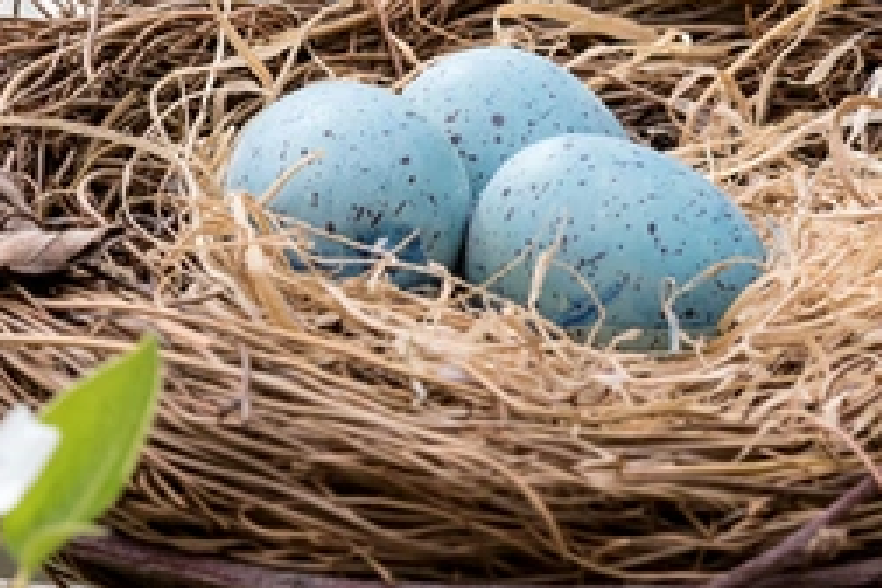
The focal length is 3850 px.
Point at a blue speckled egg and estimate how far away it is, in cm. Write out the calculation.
Pixel: (614, 239)
Edge pixels: (477, 211), (761, 267)
Apparent size = sqrt((761 - 477)^2 + (267 - 211)^2) = 289 px
Real size ≈ 2.9 cm
Depth = focal length * real size / apparent size = 3850 * 2.9 / 289 = 38.6 cm
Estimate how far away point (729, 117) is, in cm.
41.7
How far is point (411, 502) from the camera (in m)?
0.305
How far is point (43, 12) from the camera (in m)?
0.396
